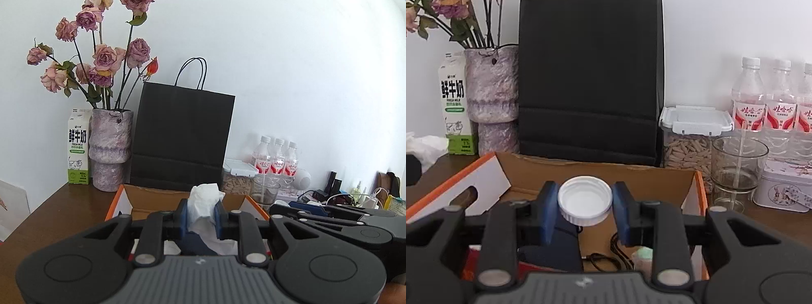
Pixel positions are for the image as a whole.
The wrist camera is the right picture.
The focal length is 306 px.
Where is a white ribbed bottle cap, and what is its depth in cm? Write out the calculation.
Location: (585, 200)
Opposite edges: (585, 175), (585, 227)
Apparent size = 227 - 175 = 52 px
Actual size ~ 2.1 cm
Depth = focal length * actual size / apparent size = 306 * 2.1 / 52 = 12.4 cm
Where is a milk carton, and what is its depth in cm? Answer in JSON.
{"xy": [455, 108], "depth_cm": 63.7}
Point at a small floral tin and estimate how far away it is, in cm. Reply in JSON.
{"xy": [787, 185], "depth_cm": 39.0}
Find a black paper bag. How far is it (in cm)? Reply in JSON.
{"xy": [590, 75], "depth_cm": 49.5}
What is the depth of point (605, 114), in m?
0.500
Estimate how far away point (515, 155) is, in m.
0.484
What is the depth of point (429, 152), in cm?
16.8
